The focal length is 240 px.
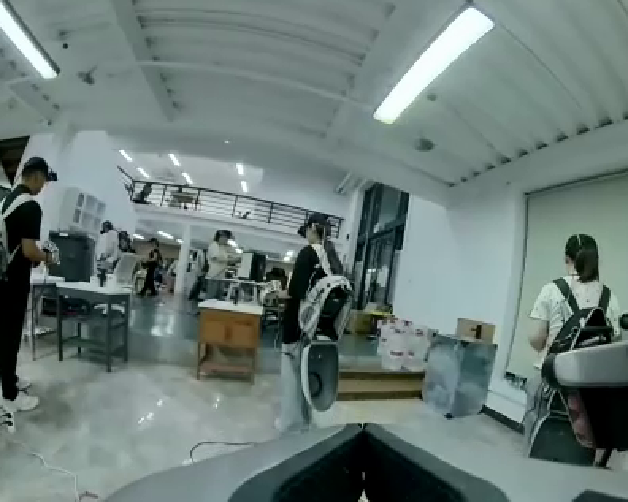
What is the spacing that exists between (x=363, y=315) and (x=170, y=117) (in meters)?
4.343

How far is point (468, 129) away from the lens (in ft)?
6.844

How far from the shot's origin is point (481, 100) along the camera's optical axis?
169.4cm

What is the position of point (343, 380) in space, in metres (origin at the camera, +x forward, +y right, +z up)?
(2.375, 0.291, -1.425)

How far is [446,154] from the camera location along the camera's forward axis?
2620 mm

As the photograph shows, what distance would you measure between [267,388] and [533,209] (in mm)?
3532

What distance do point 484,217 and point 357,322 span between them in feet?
9.910

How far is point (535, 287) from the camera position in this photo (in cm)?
184.9

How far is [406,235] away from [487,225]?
1.938m

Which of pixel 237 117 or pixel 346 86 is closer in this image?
pixel 346 86

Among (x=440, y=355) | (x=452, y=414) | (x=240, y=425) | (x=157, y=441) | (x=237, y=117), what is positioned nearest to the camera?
(x=157, y=441)

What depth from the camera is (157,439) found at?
113.1 centimetres

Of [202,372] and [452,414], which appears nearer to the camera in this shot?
[452,414]

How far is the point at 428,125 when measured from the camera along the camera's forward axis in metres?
2.264

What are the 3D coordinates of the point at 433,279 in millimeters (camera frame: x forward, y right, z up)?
(3347, 1809, -388)

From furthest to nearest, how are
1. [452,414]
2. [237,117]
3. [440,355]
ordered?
[237,117]
[440,355]
[452,414]

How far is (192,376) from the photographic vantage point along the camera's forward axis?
86.27 inches

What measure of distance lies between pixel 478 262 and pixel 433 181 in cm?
136.3

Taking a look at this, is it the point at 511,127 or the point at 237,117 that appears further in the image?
the point at 237,117

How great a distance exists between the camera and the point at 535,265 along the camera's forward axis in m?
1.912

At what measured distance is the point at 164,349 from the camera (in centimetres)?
242.7

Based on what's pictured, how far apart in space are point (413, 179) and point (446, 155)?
0.607 meters

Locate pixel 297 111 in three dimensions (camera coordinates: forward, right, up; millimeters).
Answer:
(2565, -213, 1516)
